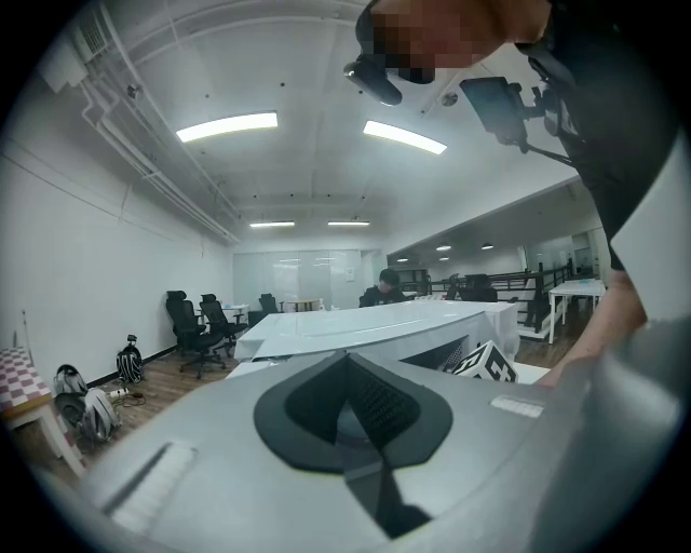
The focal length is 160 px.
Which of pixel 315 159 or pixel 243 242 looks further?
pixel 243 242

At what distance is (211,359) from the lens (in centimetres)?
211.4

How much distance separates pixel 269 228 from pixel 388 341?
6.267 m

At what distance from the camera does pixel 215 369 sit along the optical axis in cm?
196.0

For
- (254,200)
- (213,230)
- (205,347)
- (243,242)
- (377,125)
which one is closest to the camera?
(377,125)

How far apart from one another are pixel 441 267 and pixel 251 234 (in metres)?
8.443

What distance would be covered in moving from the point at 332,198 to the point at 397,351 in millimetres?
5471

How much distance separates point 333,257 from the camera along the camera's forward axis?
593.0cm

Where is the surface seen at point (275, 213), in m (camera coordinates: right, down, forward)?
(-2.378, -2.055, 5.205)

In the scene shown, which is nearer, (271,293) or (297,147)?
(297,147)

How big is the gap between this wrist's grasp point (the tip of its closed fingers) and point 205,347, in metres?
2.939

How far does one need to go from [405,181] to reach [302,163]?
2.884 m

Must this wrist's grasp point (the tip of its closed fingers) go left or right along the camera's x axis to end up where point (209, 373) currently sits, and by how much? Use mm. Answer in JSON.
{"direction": "left", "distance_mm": 2078}

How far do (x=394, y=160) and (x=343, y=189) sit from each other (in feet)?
5.633

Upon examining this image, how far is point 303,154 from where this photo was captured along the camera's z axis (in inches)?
118.48

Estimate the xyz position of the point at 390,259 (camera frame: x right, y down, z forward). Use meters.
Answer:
(1.986, -0.573, 6.979)

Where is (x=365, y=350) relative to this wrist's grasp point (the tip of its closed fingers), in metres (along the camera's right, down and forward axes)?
(0.017, 0.043, 0.079)

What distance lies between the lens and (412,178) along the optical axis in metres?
4.036

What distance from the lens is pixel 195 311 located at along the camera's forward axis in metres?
2.977

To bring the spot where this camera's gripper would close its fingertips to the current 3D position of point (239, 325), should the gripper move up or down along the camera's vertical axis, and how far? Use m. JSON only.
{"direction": "down", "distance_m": 1.016}

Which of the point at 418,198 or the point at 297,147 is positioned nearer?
the point at 297,147

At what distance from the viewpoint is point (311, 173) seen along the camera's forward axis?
365.7cm

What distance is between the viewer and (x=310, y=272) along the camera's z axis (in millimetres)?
5710

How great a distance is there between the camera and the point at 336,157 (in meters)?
3.194

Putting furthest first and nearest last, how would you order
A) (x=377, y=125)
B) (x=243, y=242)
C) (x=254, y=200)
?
(x=243, y=242)
(x=254, y=200)
(x=377, y=125)

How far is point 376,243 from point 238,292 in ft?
17.909

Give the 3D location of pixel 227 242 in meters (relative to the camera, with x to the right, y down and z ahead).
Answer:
(-4.202, -1.086, 5.058)
